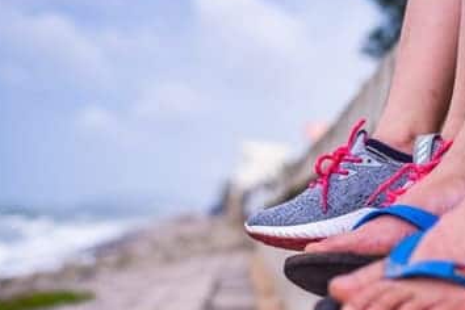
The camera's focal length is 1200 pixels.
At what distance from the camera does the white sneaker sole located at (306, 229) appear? 1.106 metres
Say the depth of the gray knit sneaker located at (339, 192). 1.157 metres
